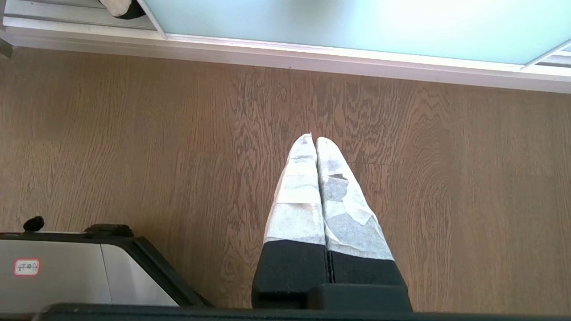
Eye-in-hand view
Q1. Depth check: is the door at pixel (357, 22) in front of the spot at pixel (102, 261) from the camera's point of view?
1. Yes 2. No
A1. 2. No

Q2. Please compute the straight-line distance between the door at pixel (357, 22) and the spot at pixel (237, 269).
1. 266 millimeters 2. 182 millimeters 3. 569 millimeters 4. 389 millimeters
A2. 3. 569 millimeters

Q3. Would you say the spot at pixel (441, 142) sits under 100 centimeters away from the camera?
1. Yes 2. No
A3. 1. Yes

